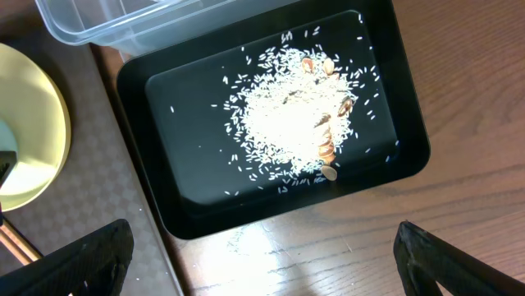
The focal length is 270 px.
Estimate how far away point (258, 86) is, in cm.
29.0
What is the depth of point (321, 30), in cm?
28.3
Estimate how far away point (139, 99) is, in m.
0.28
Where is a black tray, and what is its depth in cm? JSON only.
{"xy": [181, 193], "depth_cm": 30.5}
